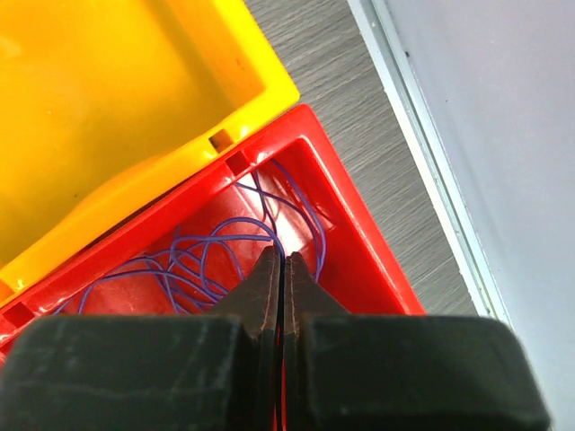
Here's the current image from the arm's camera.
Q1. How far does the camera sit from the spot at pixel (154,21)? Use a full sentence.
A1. The distance between the lens and the spot at pixel (154,21) is 0.179 m.

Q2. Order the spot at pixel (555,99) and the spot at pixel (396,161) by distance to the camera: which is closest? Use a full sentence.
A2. Depth-wise, of the spot at pixel (555,99) and the spot at pixel (396,161), the nearer is the spot at pixel (555,99).

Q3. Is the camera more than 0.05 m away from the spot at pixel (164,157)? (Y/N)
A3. Y

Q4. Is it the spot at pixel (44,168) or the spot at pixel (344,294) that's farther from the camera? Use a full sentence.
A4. Of the spot at pixel (44,168) and the spot at pixel (344,294), the one farther from the camera is the spot at pixel (344,294).

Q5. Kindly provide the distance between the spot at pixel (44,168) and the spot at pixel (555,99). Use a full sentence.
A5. Measured point to point, the spot at pixel (44,168) and the spot at pixel (555,99) are 0.275 m apart.

